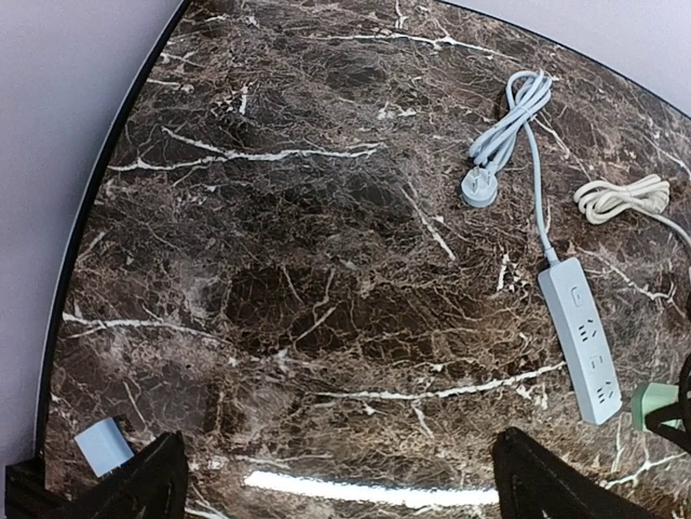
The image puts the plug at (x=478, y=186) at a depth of 33.5 cm.
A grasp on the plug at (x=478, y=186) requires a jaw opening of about 3.6 cm.
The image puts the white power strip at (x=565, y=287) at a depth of 31.3 cm.
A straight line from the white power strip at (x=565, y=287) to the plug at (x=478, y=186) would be 13.1 cm long.
